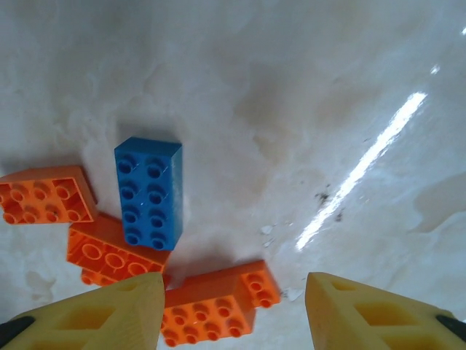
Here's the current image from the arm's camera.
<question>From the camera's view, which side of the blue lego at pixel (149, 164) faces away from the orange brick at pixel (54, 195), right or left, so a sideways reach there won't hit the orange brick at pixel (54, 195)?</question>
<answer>right</answer>
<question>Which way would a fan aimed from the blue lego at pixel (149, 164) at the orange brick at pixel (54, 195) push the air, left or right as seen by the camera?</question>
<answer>left</answer>
